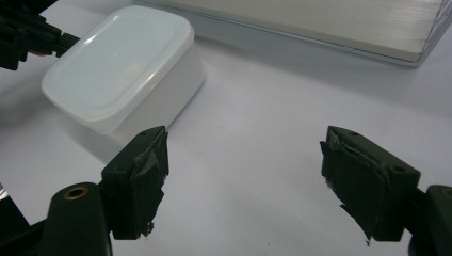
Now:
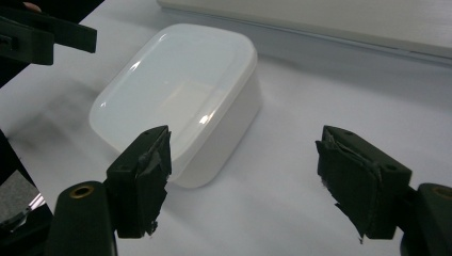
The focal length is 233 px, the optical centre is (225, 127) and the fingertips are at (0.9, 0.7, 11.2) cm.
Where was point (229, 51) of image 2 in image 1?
[169, 30]
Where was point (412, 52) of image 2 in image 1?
[355, 49]
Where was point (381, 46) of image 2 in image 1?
[327, 42]
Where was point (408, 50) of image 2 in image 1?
[353, 48]
